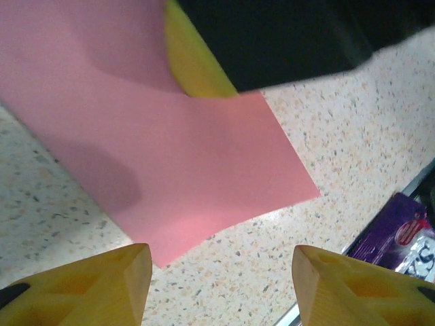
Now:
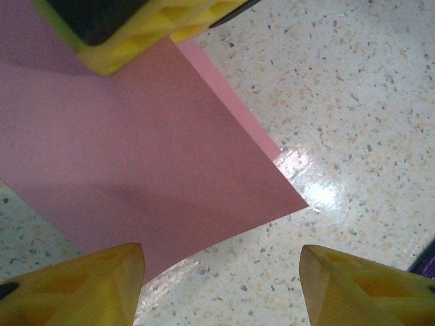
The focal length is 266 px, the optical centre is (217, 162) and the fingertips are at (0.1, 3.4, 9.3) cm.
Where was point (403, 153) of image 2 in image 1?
[356, 160]
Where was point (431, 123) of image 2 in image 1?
[375, 140]
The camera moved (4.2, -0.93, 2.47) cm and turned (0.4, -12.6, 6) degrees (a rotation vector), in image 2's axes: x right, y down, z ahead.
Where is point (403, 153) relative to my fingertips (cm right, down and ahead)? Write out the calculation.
Same point in image 1: (356, 160)
Lens distortion: small
Without the rotation = (356, 160) rotated by (-0.4, 12.6, -6) degrees = (440, 141)
Parallax in x = 440 - 403 = 37 px
Pixels from centre = 440 - 217 = 223 px
Depth = (focal length * move right - pixels from centre * move ahead) / parallax = (266 * 4.2 - 223 * 2.47) / 37 = (1117.2 - 550.81) / 37 = 566.39 / 37 = 15.3 cm
Right of the camera = (x - centre x) * depth / focal length = (403 - 217) * 15.3 / 266 = 10.7 cm
Down from the camera = (y - centre y) * depth / focal length = (153 - 162) * 15.3 / 266 = -0.5 cm
From the fingertips = (right, down, depth) - fingertips = (10.7, -0.5, 15.3) - (0.1, 3.4, 9.3) = (10.6, -3.9, 6.0) cm
Between the fingers? no
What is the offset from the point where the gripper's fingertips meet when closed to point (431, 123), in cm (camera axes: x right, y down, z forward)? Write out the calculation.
Same point in image 1: (375, 140)
Lens distortion: small
Without the rotation = (375, 140) rotated by (-0.4, 12.6, -6) degrees = (463, 115)
Parallax in x = 463 - 431 = 32 px
Pixels from centre = 463 - 217 = 246 px
Depth = (focal length * move right - pixels from centre * move ahead) / parallax = (266 * 4.2 - 246 * 2.47) / 32 = (1117.2 - 607.62) / 32 = 509.58 / 32 = 15.9 cm
Right of the camera ~ 13.0 cm
Down from the camera ~ -2.4 cm
From the fingertips = (right, down, depth) - fingertips = (13.0, -2.4, 15.9) - (0.1, 3.4, 9.3) = (12.9, -5.8, 6.6) cm
Between the fingers? no
